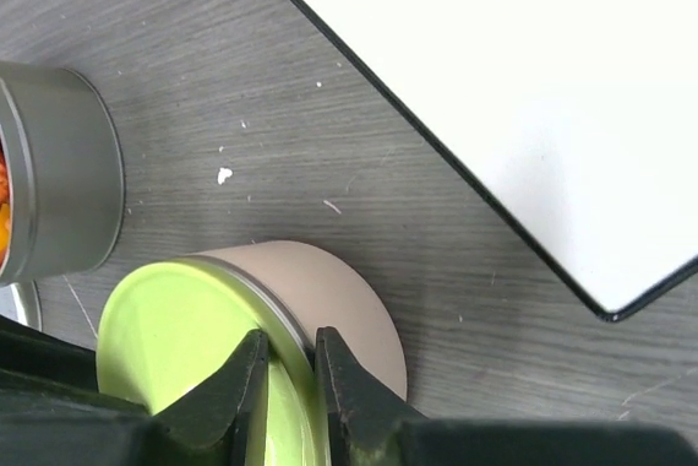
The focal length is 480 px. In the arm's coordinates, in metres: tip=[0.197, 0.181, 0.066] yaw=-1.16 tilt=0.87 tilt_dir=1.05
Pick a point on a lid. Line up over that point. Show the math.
Lid: pixel (176, 317)
Going straight down, the gripper lands at: (339, 315)
Offset right in the image: about -0.047 m
Offset up in the image: about 0.000 m
Image right, in the arm's axes = (cos(yaw), sin(yaw)) = (cos(-1.16), sin(-1.16)) = (0.399, -0.917)
Image up, in the arm's axes = (-sin(yaw), cos(yaw)) = (0.917, 0.399)
Move = offset right * image right + offset up * image up = -0.047 * (0.399, -0.917) + 0.000 * (0.917, 0.399) = (-0.019, 0.043) m
New position = tip + move = (0.197, 0.181) + (-0.019, 0.043) = (0.178, 0.224) m
Length of the move = sqrt((-0.019)^2 + 0.043^2) = 0.047 m
Lined up before moving (within 0.02 m)? 0.047 >= 0.02, so no
